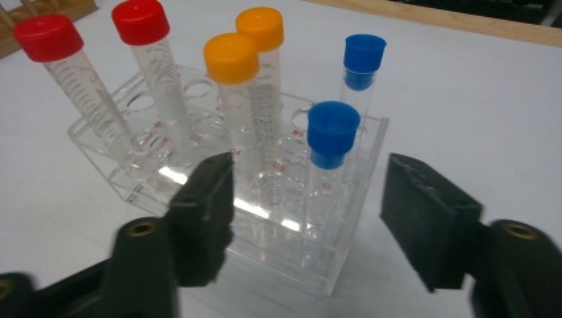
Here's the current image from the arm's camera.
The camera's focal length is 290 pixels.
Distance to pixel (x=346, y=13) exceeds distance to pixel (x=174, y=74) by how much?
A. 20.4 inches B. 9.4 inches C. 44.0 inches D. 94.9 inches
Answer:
B
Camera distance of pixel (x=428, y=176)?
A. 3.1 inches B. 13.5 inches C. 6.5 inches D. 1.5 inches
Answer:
A
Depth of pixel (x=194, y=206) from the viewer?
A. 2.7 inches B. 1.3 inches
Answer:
A
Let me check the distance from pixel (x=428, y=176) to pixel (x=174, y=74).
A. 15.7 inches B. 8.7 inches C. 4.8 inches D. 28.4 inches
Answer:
C
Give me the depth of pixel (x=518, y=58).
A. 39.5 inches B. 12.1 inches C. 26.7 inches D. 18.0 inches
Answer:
B
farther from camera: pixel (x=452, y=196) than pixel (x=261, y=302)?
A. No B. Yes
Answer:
A
